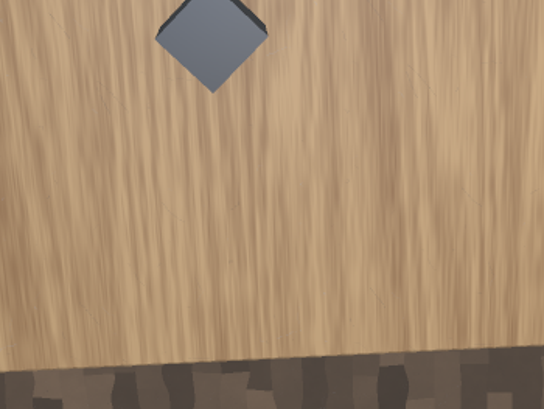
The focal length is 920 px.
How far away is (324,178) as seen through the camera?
48.6 centimetres

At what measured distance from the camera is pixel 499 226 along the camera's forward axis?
50.0 centimetres

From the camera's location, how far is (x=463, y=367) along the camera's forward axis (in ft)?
5.096

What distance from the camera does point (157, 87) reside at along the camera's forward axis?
18.33 inches

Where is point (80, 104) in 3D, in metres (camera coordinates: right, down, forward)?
(-0.099, -0.051, 0.467)

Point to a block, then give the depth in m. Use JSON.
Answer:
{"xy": [212, 33], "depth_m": 0.420}

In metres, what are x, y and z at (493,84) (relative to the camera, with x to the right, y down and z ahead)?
(0.113, -0.061, 0.474)

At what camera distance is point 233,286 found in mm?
505

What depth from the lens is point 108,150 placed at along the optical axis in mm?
475

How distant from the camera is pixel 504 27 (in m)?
0.464

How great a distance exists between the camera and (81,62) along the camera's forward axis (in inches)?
18.08
